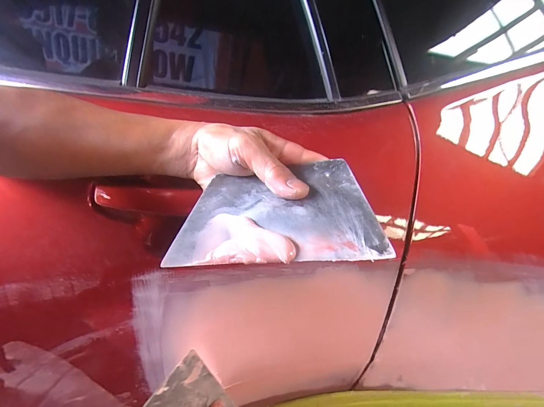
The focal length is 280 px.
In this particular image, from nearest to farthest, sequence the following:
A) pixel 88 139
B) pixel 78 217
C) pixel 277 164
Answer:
pixel 277 164 < pixel 88 139 < pixel 78 217

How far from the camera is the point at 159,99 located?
0.30 metres

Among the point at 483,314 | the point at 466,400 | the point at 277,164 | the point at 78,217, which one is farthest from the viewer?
the point at 466,400

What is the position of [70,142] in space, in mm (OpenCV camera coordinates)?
(-170, -52, 233)

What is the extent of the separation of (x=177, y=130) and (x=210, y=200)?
82mm

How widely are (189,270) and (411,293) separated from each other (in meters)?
0.25

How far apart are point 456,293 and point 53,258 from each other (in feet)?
1.43

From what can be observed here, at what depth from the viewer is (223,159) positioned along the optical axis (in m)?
0.22

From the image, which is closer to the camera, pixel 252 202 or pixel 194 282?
pixel 252 202

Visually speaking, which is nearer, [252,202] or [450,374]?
[252,202]

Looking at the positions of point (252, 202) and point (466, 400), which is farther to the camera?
point (466, 400)

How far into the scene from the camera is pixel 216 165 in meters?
0.23

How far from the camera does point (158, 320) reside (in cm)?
29.9

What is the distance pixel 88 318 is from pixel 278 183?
262mm

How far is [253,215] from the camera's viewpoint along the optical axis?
0.20 m

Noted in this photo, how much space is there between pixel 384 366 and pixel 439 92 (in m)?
0.34

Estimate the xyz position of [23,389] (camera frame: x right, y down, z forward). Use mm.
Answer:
(-290, 218, 324)

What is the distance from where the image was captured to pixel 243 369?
0.31 meters

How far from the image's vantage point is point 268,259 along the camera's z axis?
169 millimetres

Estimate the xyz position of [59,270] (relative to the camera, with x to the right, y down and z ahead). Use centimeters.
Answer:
(-21.9, 6.9, 28.5)

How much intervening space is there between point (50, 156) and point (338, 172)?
0.793 ft

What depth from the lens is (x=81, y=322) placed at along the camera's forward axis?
29.8 centimetres

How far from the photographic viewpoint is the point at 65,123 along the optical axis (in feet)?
0.76
